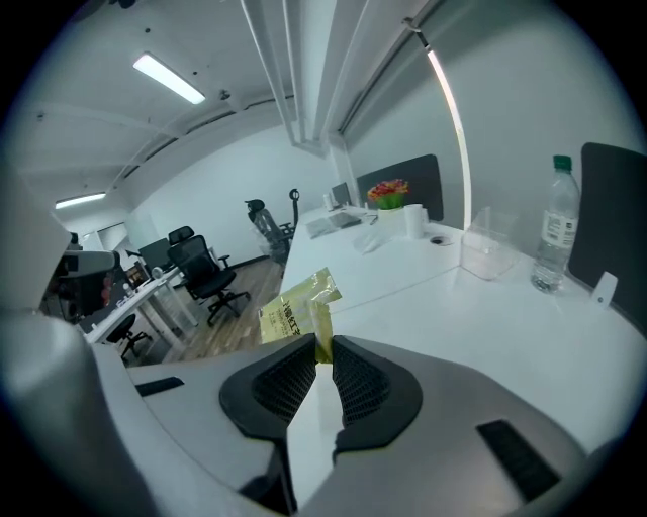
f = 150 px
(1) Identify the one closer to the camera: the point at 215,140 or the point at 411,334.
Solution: the point at 411,334
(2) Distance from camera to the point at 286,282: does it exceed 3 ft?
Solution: no
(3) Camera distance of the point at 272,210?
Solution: 9.3 ft
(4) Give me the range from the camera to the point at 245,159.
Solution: 7.9 ft
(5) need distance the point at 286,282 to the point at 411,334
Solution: 1.1 ft
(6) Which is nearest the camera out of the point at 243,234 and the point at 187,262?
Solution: the point at 187,262
